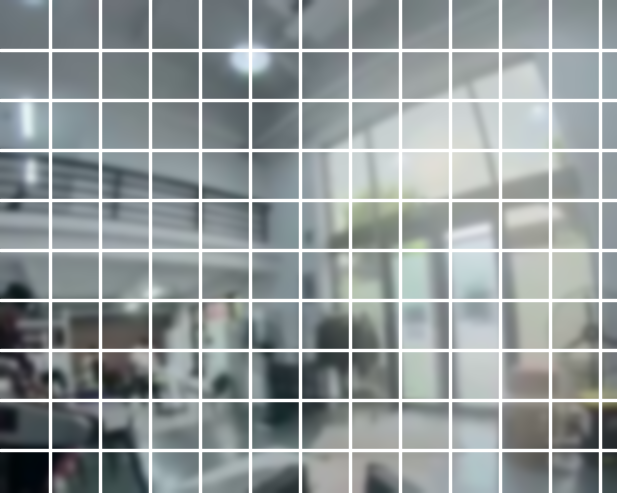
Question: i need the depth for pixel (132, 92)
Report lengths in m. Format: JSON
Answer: {"estimate_m": 3.71}

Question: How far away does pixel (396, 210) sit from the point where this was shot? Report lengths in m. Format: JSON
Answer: {"estimate_m": 3.97}

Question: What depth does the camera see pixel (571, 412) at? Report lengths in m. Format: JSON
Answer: {"estimate_m": 1.56}

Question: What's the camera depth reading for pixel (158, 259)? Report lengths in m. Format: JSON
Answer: {"estimate_m": 3.53}

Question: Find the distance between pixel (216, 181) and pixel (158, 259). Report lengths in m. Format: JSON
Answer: {"estimate_m": 1.59}

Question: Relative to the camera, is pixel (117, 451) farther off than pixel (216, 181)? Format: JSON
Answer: {"estimate": false}

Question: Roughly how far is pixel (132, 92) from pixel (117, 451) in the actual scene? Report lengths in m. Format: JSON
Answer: {"estimate_m": 4.50}

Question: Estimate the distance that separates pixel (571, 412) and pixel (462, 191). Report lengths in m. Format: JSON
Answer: {"estimate_m": 2.72}

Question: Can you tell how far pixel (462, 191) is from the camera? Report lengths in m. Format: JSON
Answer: {"estimate_m": 3.37}

